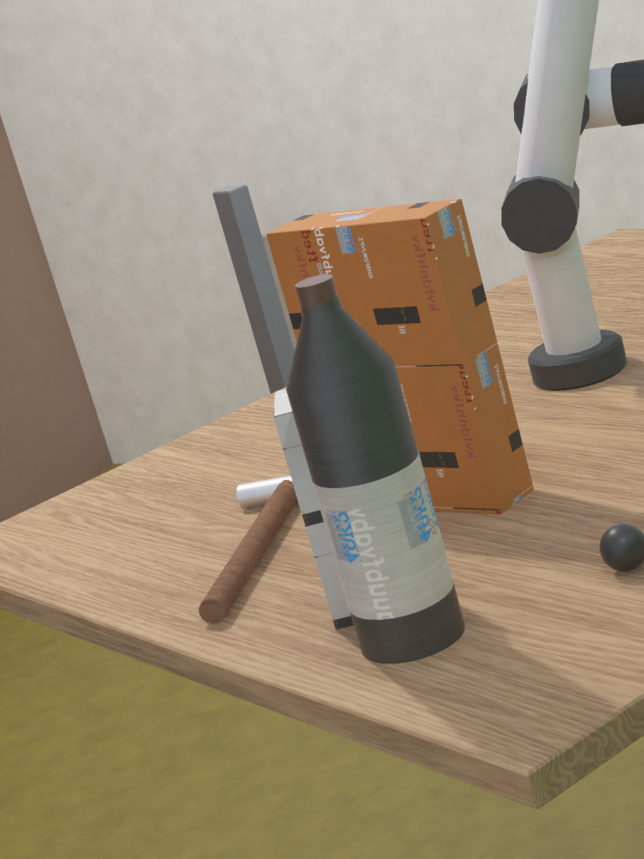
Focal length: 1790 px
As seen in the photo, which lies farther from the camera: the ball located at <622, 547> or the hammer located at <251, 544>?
the hammer
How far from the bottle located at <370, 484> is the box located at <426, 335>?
approx. 0.30 m
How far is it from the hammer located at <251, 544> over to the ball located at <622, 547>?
approx. 0.40 m
